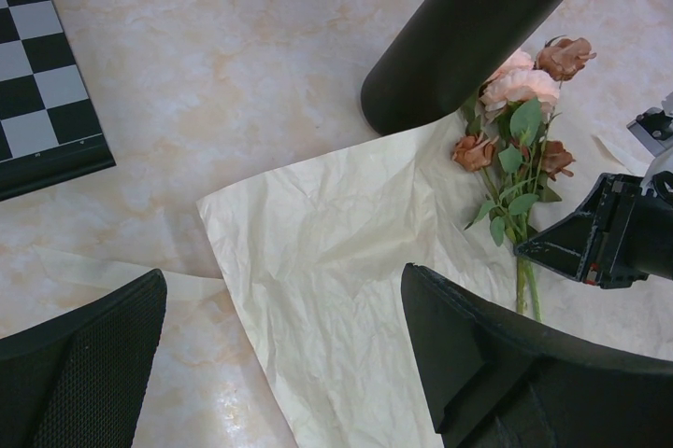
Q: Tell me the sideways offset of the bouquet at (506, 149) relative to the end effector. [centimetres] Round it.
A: 23 centimetres to the right.
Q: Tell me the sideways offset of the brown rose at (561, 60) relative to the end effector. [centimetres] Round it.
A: 29 centimetres to the right.
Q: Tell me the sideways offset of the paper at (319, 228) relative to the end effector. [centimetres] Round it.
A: 3 centimetres to the right.
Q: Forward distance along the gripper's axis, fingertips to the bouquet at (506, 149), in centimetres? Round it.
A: 25 centimetres.
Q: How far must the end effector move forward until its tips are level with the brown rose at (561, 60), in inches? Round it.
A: 13 inches.
